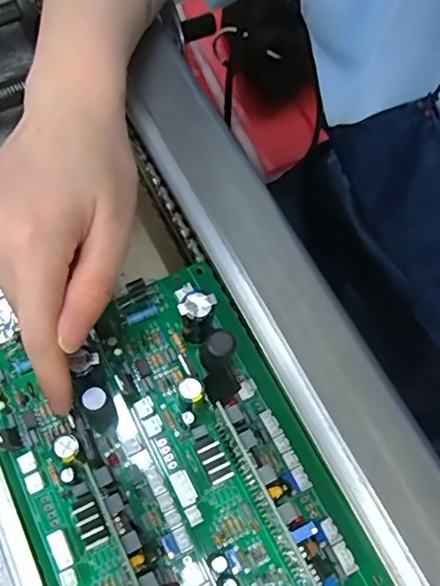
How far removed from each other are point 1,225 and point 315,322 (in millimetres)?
152

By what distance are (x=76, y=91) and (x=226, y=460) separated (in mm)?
181

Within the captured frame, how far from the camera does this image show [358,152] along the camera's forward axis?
31.2 cm

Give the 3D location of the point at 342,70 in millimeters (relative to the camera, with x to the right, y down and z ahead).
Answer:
(66, -122, 323)

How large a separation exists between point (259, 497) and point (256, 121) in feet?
1.779

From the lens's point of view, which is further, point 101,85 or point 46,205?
point 101,85

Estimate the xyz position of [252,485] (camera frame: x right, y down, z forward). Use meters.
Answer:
(0.015, 0.089, 0.243)

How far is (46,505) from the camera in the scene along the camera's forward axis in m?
0.232

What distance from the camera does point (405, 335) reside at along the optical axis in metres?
0.385

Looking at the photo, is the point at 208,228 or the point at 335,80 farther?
the point at 335,80

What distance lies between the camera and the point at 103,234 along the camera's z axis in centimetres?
22.1

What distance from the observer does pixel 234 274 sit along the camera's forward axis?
0.937 ft

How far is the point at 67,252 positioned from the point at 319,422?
5.49 inches

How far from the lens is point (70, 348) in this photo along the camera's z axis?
21.2 cm

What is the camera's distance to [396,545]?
0.754 feet

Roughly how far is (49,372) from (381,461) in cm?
15.1

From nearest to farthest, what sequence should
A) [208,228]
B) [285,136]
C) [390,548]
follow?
[390,548] → [208,228] → [285,136]

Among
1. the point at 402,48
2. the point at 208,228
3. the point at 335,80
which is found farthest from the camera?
the point at 335,80

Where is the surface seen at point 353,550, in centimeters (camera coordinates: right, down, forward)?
(5.8, 11.2, 23.1)

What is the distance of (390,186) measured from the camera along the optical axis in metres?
0.302

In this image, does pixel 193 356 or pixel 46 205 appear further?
pixel 193 356

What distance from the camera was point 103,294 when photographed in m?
0.217

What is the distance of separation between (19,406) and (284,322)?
0.448ft
